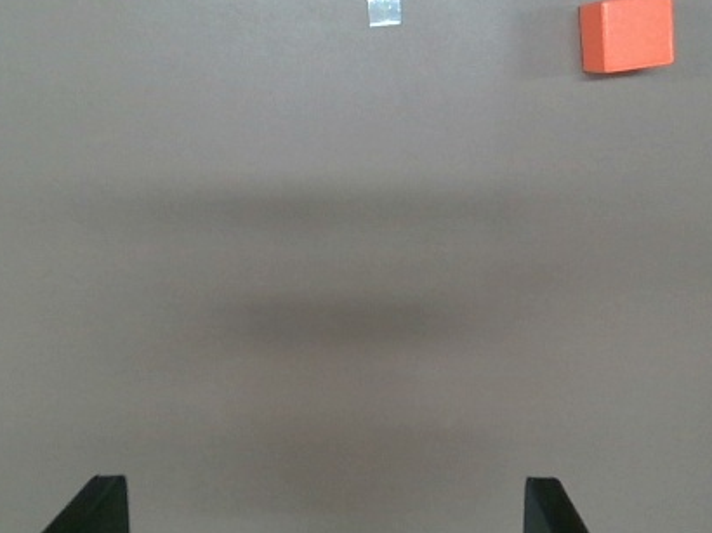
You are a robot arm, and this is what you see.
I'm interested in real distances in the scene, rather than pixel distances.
I'm wondering how far pixel (464, 148) is from pixel (348, 198). 9.9 centimeters.
Tell me the distance from the viewpoint to pixel (51, 223). 53.6 centimeters.
Find which of pixel (276, 75) and pixel (645, 393) lies farther from the camera. Pixel (645, 393).
camera to pixel (624, 80) distance pls 50.4 centimeters.
Tell me the distance between the camera and pixel (311, 236). 54.1 centimeters.
Estimate, in the real 3D scene, the distance from pixel (624, 80) to pixel (311, 236). 27.1 centimeters.
Give the depth of pixel (464, 148) relative to the camera. 52.0 centimeters.
How far apart are pixel (51, 223) and pixel (645, 393) in real space, point to point? 51.8 centimeters.
